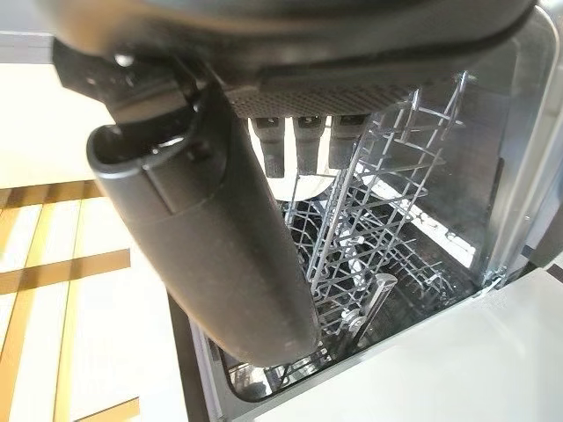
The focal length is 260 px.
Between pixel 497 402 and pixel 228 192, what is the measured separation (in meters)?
0.485

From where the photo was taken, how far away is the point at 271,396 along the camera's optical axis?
32.7 cm

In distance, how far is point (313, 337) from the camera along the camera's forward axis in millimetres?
84

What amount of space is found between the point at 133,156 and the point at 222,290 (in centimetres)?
3.3

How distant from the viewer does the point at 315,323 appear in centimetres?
8.5

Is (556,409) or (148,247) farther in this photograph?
(556,409)

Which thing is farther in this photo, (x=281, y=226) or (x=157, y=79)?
(x=281, y=226)

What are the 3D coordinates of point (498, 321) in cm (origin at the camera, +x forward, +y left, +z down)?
(47.0, -38.4, 17.9)

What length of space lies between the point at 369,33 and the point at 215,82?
0.094 feet

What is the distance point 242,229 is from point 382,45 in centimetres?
4.3

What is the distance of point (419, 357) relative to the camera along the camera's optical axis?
0.389 meters

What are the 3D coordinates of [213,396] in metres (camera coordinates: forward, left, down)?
(0.301, 0.075, 0.199)

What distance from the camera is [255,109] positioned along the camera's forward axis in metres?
0.071

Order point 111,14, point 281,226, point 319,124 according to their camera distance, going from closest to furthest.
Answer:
point 111,14 → point 281,226 → point 319,124

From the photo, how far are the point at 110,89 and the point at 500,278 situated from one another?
0.578m

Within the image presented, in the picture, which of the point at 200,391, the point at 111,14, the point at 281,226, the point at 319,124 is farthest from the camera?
the point at 200,391

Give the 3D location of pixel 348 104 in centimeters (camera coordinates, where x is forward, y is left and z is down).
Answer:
(7.0, -1.8, -3.0)

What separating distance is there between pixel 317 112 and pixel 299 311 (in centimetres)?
5.6

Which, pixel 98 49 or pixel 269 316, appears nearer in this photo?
pixel 98 49

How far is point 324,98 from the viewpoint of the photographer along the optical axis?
2.58 inches

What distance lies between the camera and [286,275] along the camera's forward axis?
0.220 ft

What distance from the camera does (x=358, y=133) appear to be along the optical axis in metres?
0.122

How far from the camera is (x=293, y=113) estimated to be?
0.246 ft
